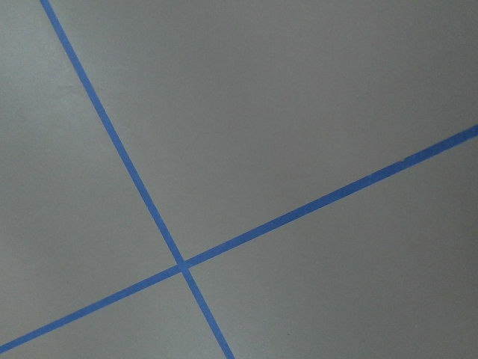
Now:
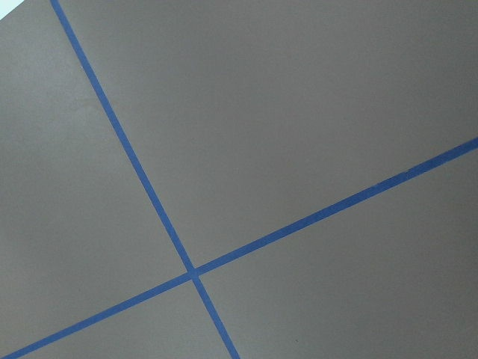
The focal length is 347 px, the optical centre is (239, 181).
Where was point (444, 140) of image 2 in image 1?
[443, 127]
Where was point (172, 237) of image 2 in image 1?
[160, 229]
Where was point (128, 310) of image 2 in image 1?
[117, 303]
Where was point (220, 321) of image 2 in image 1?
[211, 315]
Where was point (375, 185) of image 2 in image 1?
[369, 175]
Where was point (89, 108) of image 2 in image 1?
[74, 95]
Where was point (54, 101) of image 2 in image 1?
[38, 88]
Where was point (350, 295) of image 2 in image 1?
[343, 288]
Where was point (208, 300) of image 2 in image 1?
[198, 293]
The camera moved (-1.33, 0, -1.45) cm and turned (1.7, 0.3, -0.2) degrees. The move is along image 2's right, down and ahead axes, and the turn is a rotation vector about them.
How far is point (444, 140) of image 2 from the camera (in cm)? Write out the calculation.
Match in image 1: (443, 127)
Lens distortion: small
Without the rotation = (443, 127) rotated by (-1.7, -0.3, 0.2) degrees = (440, 138)
Disparity in x = 440 - 444 = -4 px, too small to triangulate
Estimated depth ≈ 34.9 cm
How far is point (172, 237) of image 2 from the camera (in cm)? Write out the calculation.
Match in image 1: (160, 229)
Lens distortion: small
Without the rotation = (160, 229) rotated by (-1.7, -0.3, 0.2) degrees = (158, 239)
Disparity in x = 158 - 172 = -14 px
Pixels from centre = 158 - 239 = -81 px
Depth = (focal length · move right - pixels from centre · move ahead) / disparity = (347 · (-1.33) - (-81) · (-1.45)) / (-14) = (-461.51 - 117.45) / (-14) = -578.96 / (-14) = 41.4 cm
